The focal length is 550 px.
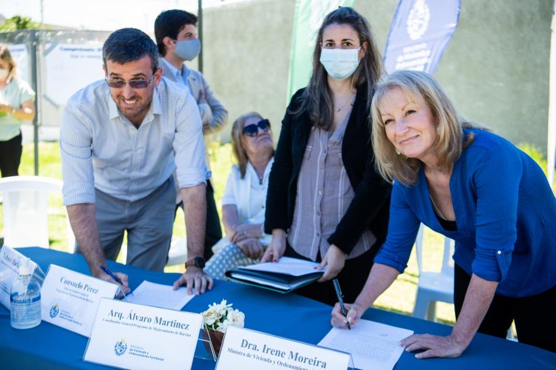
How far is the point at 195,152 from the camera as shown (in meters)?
2.35

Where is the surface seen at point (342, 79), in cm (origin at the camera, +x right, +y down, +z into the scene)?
(27, -45, 230)

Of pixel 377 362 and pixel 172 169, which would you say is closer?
pixel 377 362

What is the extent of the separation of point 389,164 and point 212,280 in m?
0.83

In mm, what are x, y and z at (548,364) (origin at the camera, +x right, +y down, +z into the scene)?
(725, 484, 1464)

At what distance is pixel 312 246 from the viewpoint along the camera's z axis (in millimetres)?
2289

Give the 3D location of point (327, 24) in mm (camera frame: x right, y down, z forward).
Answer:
(212, -684, 2324)

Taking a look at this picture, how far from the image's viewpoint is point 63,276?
1785mm

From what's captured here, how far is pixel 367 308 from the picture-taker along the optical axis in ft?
5.85

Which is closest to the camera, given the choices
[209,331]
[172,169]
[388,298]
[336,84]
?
[209,331]

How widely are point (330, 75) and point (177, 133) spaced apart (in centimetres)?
71

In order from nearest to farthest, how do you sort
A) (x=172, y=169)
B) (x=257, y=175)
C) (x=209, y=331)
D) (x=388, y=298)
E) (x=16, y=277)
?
1. (x=209, y=331)
2. (x=16, y=277)
3. (x=172, y=169)
4. (x=257, y=175)
5. (x=388, y=298)

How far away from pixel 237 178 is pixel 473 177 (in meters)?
2.16

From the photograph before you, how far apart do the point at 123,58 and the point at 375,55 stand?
3.37ft

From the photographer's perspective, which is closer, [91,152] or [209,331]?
[209,331]

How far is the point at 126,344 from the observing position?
146 centimetres

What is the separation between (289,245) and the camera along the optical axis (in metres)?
2.39

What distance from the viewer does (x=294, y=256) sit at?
7.68ft

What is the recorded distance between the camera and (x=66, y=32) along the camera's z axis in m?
6.02

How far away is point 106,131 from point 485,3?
5.47 metres

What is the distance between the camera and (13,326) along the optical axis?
5.61 feet

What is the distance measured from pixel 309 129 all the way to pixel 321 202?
313 mm

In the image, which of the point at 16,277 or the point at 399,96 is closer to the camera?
the point at 399,96
